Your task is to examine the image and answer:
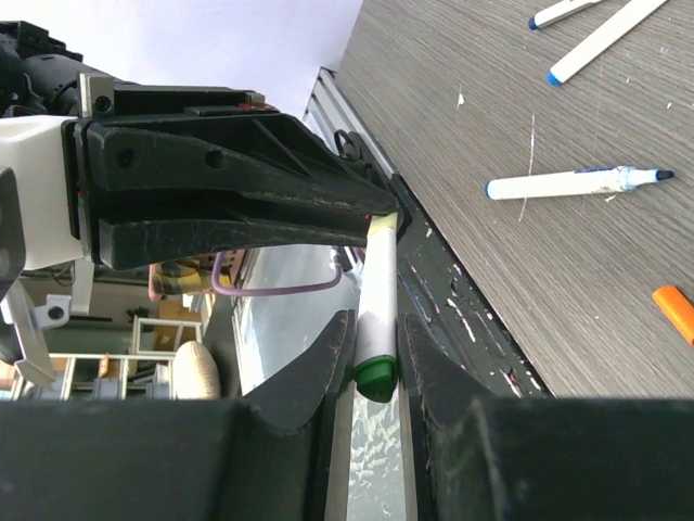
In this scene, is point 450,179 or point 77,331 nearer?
point 450,179

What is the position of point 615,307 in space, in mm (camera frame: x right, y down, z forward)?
(154, 27, 257)

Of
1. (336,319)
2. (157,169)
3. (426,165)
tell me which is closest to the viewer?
(336,319)

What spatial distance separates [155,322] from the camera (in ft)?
14.915

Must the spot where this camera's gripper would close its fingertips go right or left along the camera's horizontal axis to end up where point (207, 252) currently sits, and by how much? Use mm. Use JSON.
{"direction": "left", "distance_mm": 70}

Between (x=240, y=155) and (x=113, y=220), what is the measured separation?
0.055 m

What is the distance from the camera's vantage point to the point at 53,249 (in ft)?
0.648

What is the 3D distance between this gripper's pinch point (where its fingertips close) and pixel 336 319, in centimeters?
1.9

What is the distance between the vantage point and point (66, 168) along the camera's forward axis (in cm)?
18.8

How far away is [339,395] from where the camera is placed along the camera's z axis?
85 millimetres

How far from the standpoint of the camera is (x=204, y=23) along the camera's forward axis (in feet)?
2.196

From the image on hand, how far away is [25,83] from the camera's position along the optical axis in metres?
0.226

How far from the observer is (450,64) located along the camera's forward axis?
17.17 inches

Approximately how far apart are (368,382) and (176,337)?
4817 millimetres

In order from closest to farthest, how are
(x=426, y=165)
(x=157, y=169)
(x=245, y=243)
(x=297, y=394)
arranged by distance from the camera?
(x=297, y=394), (x=157, y=169), (x=245, y=243), (x=426, y=165)

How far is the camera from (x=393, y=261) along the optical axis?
172 mm

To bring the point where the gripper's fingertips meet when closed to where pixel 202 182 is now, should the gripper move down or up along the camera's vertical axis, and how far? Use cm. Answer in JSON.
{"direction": "up", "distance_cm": 5.1}

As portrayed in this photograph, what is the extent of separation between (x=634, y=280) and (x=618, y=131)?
9.1 centimetres

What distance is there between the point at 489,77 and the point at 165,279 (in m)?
0.792

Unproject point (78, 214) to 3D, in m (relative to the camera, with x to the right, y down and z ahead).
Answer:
(-0.107, -0.019, 0.197)

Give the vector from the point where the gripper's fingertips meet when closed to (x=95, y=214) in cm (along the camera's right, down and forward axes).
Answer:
(-10.6, -3.8, 4.0)

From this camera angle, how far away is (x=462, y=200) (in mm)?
395

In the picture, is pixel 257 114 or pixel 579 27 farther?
pixel 579 27

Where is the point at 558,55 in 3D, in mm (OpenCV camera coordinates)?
(149, -144, 318)

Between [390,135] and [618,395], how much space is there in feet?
1.201

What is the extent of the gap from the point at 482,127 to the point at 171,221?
278mm

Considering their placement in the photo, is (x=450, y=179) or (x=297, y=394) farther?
(x=450, y=179)
